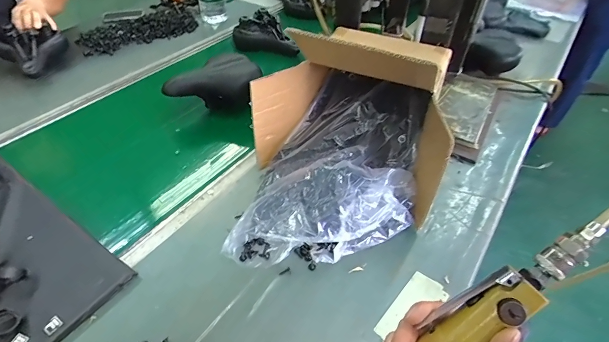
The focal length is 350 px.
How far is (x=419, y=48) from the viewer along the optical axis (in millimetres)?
725

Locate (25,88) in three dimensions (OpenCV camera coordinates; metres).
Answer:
(-0.902, -0.266, 1.146)

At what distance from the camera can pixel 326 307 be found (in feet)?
1.908

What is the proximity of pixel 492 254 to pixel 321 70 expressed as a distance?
1405 millimetres

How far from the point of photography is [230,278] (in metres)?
0.613

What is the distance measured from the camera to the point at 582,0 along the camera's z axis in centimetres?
176.4

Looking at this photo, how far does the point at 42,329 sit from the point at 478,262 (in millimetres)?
722

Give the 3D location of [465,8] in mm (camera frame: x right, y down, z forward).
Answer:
(325, -328, 714)

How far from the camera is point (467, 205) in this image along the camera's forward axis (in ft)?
2.432

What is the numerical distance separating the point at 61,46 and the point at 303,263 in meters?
1.059

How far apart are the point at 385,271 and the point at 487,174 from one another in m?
0.380

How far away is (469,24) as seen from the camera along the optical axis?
803 mm

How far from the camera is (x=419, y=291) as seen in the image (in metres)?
0.606

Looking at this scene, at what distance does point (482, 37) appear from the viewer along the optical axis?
3.793 ft

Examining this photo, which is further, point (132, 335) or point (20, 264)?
point (20, 264)

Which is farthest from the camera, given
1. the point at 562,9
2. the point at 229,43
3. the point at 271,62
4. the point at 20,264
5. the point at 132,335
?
the point at 562,9

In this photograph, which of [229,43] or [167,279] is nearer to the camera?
[167,279]

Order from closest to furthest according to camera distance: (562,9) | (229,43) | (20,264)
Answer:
(20,264) → (229,43) → (562,9)

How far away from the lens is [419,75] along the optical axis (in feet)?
1.791

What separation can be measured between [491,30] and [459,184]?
0.730m

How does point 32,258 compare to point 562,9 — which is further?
point 562,9

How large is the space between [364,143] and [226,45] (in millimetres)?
1051

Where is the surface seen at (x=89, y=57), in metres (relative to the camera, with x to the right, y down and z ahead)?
(-0.713, -0.375, 1.173)
